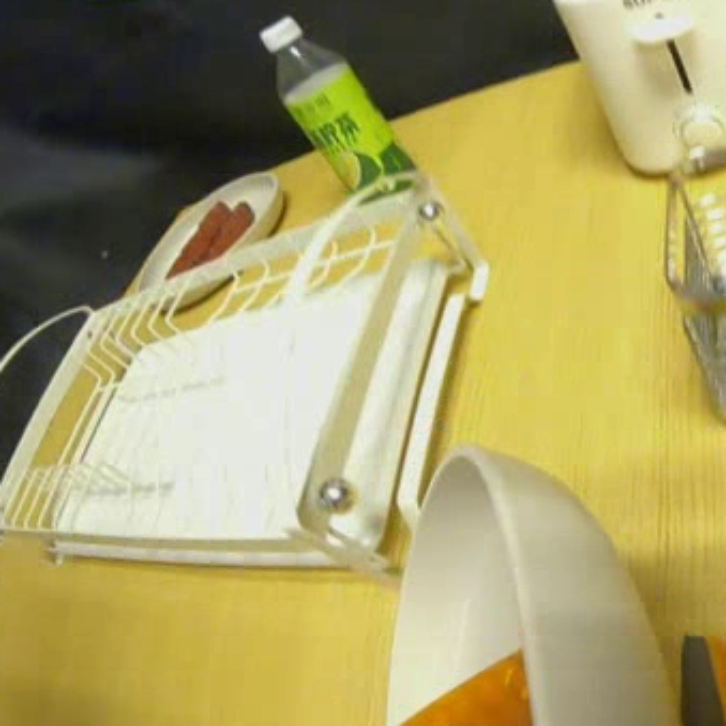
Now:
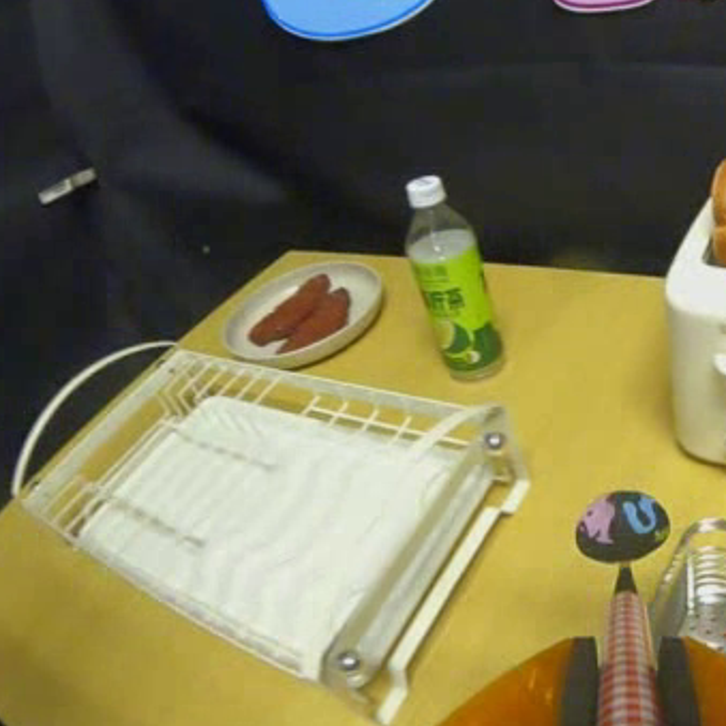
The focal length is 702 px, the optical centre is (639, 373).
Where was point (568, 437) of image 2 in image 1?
[515, 214]
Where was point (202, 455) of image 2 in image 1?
[148, 406]
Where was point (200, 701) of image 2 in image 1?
[218, 642]
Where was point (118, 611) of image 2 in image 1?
[113, 589]
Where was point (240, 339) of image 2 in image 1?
[156, 286]
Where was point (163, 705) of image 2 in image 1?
[183, 667]
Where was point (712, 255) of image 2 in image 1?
out of view
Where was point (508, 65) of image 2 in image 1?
out of view
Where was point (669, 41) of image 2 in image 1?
out of view
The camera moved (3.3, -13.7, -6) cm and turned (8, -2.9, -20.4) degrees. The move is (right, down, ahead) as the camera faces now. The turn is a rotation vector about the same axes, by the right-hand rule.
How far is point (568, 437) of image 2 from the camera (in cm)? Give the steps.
Match in image 1: (515, 214)
Lens distortion: too large to triangulate
Depth: about 55.2 cm
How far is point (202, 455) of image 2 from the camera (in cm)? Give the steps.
Match in image 1: (148, 406)
Lens distortion: too large to triangulate
Depth: about 55.2 cm
